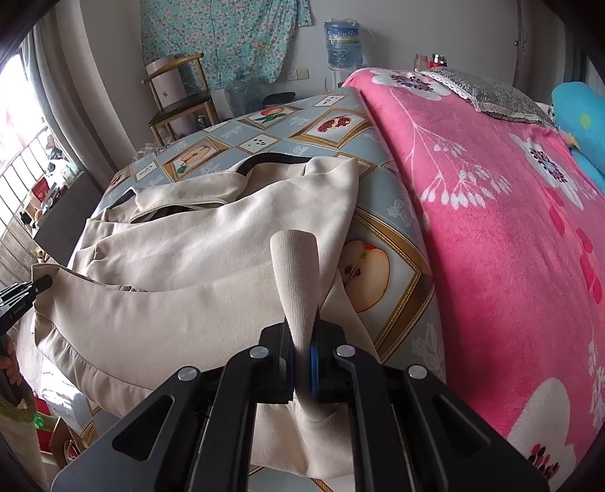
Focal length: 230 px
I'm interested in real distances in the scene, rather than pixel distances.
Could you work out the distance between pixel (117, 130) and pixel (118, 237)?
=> 1.557 meters
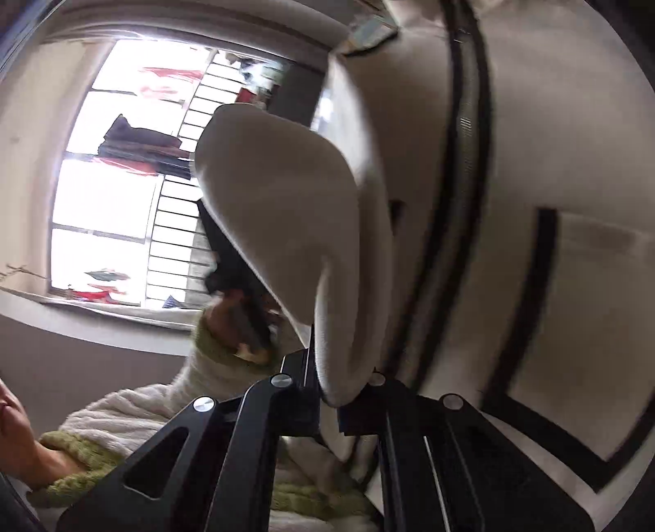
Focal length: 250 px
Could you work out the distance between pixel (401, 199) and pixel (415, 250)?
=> 0.040 meters
